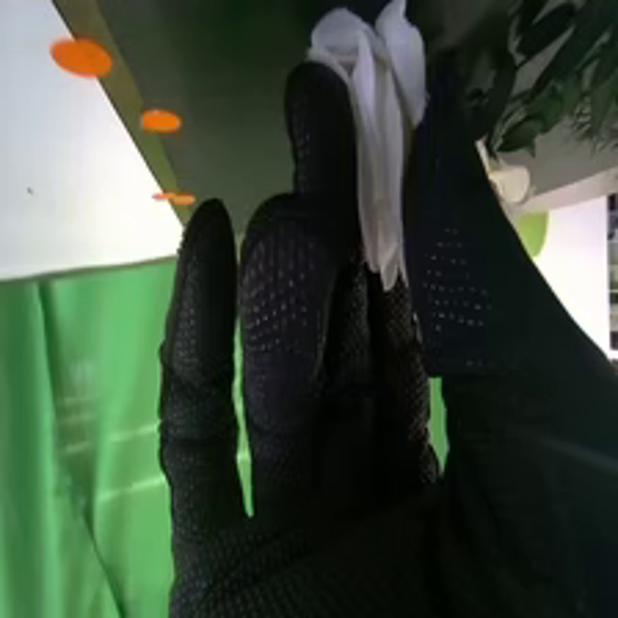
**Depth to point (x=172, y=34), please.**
It's about 9.5 cm away.

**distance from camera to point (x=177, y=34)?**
9.5 cm, roughly.

